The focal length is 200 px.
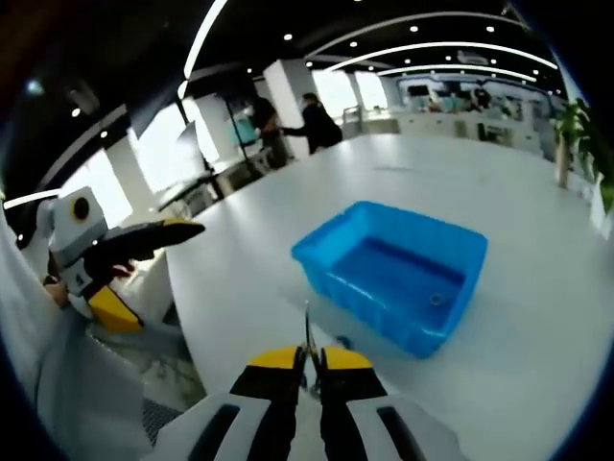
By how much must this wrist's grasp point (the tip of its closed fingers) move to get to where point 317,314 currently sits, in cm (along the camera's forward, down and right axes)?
(7.5, 0.8, 0.4)

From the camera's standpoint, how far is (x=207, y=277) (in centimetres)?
31.5

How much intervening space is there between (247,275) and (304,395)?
194 millimetres

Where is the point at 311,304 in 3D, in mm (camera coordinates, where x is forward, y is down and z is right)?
(214, 63, 2)

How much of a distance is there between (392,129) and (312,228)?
307.0 cm

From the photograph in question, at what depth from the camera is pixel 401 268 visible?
0.695 feet

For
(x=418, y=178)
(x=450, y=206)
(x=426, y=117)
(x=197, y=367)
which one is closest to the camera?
(x=197, y=367)

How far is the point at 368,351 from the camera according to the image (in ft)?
0.501

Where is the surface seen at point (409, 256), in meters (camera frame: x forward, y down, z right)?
(0.219, 0.013, 0.118)

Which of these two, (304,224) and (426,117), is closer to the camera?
(304,224)

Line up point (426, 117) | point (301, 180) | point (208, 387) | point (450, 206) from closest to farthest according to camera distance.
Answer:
point (208, 387)
point (450, 206)
point (301, 180)
point (426, 117)

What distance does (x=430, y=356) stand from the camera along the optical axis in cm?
12.6

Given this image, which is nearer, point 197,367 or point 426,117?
point 197,367

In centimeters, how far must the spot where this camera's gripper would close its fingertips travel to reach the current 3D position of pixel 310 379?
5.3

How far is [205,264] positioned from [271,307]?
0.203m

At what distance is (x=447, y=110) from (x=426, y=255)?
5.226 m

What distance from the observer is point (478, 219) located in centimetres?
23.2

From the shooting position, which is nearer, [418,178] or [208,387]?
[208,387]

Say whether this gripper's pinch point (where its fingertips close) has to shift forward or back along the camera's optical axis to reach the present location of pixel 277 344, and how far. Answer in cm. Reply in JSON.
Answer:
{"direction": "forward", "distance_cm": 5.7}

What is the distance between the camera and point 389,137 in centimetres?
86.7

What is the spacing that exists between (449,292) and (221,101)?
2163 mm

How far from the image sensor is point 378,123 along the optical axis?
261.4cm

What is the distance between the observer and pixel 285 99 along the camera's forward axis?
126.92 inches

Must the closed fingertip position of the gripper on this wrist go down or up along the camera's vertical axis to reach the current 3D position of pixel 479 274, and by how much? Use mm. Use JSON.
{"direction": "up", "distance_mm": 40}

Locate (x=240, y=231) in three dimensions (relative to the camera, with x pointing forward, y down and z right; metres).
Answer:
(0.421, -0.031, -0.148)

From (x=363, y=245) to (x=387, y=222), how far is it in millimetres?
46

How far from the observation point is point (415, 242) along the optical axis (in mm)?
211
